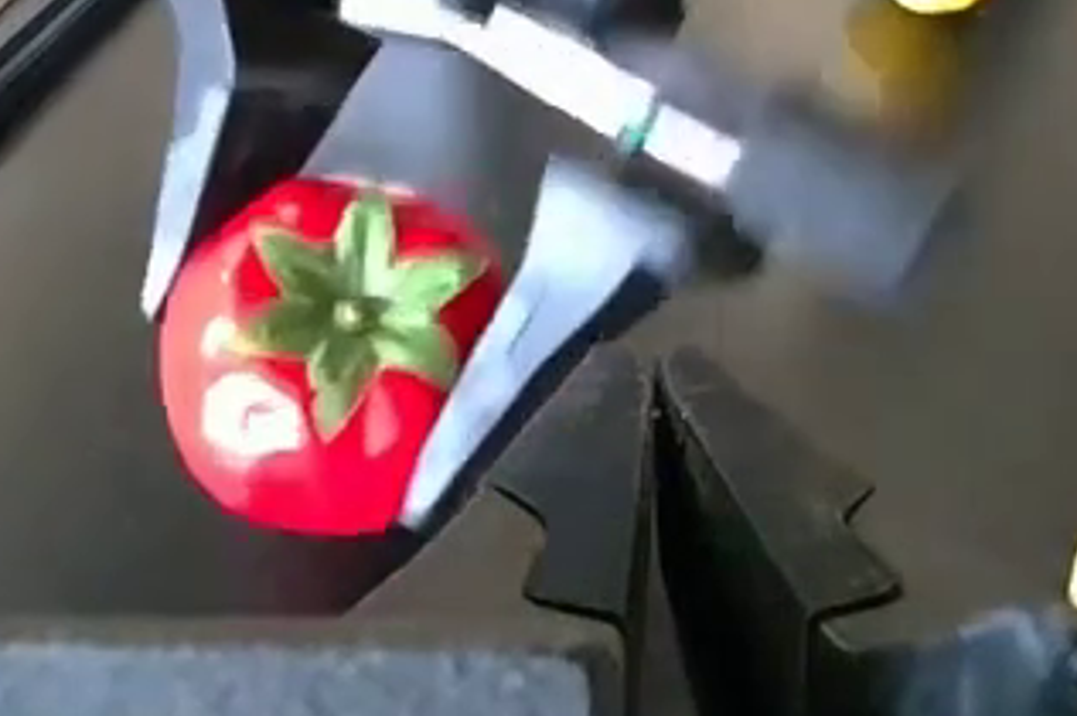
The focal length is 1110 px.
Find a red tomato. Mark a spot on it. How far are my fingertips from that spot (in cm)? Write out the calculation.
Where the fingertips would meet: pixel (658, 403), depth: about 11.0 cm
Red tomato: pixel (332, 298), depth: about 20.9 cm
Forward = object depth - fingertip depth = 20.9 - 11.0 = 9.9 cm
Right of the fingertips: about -5.2 cm
Down from the fingertips: about -0.2 cm
Distance = sqrt(forward^2 + right^2 + down^2) = sqrt(9.9^2 + (-5.2)^2 + (-0.2)^2) = 11.2 cm
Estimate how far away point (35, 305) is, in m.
0.295
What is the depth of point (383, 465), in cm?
20.7
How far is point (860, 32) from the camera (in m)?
0.405
